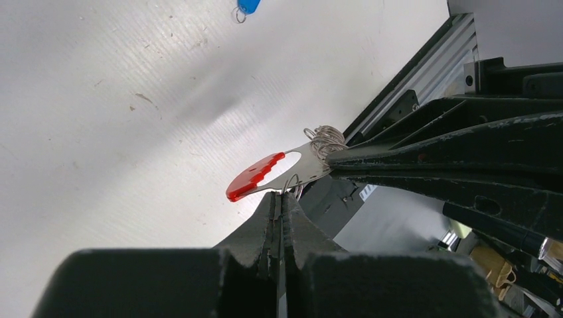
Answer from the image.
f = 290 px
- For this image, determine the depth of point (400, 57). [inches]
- It's roughly 19.2 in from the lens.
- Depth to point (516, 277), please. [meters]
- 3.417 m or so.
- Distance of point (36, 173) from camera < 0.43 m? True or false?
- true
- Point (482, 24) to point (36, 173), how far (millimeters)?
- About 747 mm apart.
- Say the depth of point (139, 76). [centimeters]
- The depth is 29.0 cm.
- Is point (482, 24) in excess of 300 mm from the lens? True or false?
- true
